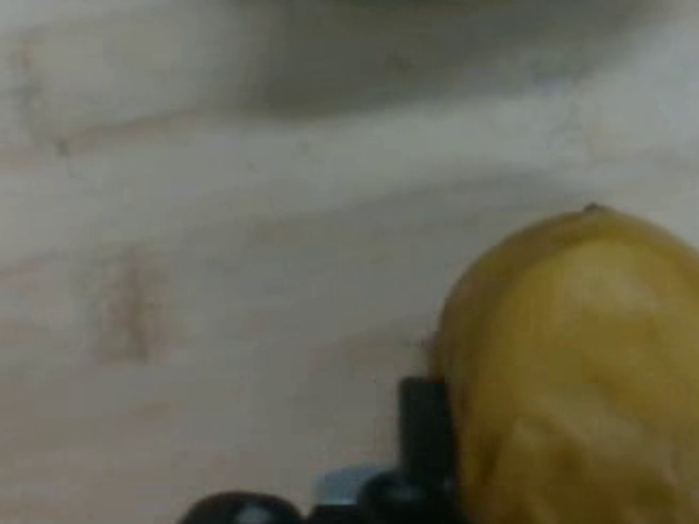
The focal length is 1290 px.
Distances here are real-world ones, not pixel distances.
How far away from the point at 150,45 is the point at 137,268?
0.046 m

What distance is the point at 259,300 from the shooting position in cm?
25.5

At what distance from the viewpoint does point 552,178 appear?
0.250 meters

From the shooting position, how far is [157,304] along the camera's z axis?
25.7cm

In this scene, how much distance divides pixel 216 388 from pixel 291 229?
0.113ft

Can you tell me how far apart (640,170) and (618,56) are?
2.3 cm

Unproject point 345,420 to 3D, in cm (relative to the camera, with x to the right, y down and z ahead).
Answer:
(-0.1, 3.0, 24.6)

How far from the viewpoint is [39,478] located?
0.827 feet

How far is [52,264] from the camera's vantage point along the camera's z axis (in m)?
0.261

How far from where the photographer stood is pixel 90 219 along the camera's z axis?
262 mm

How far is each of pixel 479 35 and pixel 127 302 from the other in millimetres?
88

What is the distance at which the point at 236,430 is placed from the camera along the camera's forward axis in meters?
0.250

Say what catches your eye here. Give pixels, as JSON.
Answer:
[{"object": "potato", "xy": [616, 428]}]

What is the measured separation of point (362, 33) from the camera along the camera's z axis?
0.259m

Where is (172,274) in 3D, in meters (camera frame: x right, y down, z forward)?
(-0.035, 0.003, 0.258)
